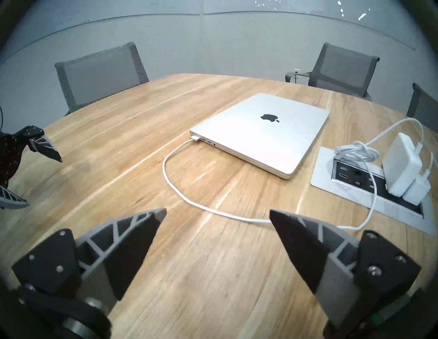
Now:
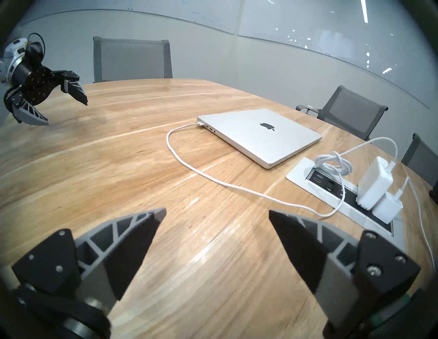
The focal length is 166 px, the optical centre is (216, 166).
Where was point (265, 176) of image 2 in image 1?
[288, 190]
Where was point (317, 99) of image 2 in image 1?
[303, 62]
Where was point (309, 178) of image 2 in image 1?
[334, 176]
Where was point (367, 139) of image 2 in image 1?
[365, 94]
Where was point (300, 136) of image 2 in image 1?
[308, 119]
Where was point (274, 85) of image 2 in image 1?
[255, 55]
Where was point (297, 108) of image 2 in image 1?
[286, 77]
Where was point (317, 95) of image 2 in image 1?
[302, 56]
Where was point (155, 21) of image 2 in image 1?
[115, 25]
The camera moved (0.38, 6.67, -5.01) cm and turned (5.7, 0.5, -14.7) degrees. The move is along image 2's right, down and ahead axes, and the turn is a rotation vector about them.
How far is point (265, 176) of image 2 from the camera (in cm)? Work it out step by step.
Same point in image 1: (288, 190)
Lens distortion: small
With the camera's turn undone = (288, 190) rotated by (-5.7, -0.5, 14.7) degrees = (277, 225)
Disparity in y = 225 − 176 = 49 px
Pixels from centre = 225 − 166 = 59 px
Depth = (focal length × move down − pixels from centre × move ahead) / disparity = (166 × 6.67 − 59 × (-5.01)) / 49 = (1107.22 − (-295.59)) / 49 = 1402.81 / 49 = 28.6 cm
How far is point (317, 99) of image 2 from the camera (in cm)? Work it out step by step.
Same point in image 1: (303, 62)
Lens distortion: too large to triangulate
Estimated depth ≈ 206.3 cm
